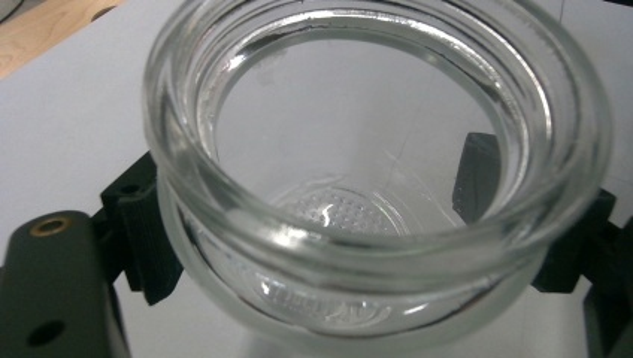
> If you stretched a string from the point at (x=580, y=261) straight to the point at (x=585, y=35), how long would it be in millimeters?
355
> Given the point at (x=182, y=309) and the point at (x=93, y=324), return the one closer to the camera.
point at (x=93, y=324)
> please estimate depth for the point at (x=580, y=261)
Use millimeters.
75
> Find which of the point at (x=109, y=169) and the point at (x=585, y=35) lies farther from the camera.
point at (x=585, y=35)
> At what distance from the camera does the point at (x=114, y=61) appear in millimeters?
266
> How far do you reckon the point at (x=545, y=281) is from the point at (x=109, y=169) in millimeters?
234
> the depth at the point at (x=545, y=281) in millimeters?
79
> Estimate, in the real 3D scene, the distance from the point at (x=114, y=61) to the point at (x=93, y=324). Use millimeters.
281
